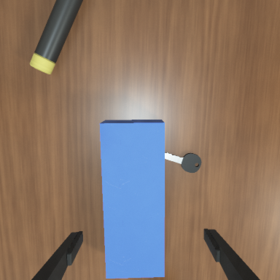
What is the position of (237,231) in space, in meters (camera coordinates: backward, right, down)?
(-0.247, 0.100, 0.094)

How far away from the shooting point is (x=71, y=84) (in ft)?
0.73

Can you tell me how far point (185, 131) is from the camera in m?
0.23

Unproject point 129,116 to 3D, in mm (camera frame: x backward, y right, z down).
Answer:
(-227, -10, -22)

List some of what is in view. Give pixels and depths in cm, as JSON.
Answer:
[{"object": "marker", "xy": [55, 34], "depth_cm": 19.8}, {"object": "key", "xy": [186, 161], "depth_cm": 23.2}, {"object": "block", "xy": [133, 197], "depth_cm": 20.8}]

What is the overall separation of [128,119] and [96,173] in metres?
0.06

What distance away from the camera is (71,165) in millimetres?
235

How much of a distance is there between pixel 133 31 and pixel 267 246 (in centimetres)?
25.1

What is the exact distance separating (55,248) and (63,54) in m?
0.19

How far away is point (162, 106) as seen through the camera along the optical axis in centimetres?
22.6

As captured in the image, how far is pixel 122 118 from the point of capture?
228 millimetres

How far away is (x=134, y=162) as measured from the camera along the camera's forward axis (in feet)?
0.66

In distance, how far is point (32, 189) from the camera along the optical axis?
0.24m

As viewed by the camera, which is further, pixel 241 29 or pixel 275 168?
pixel 275 168

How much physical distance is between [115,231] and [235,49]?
19.4cm

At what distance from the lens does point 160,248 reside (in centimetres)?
21.6
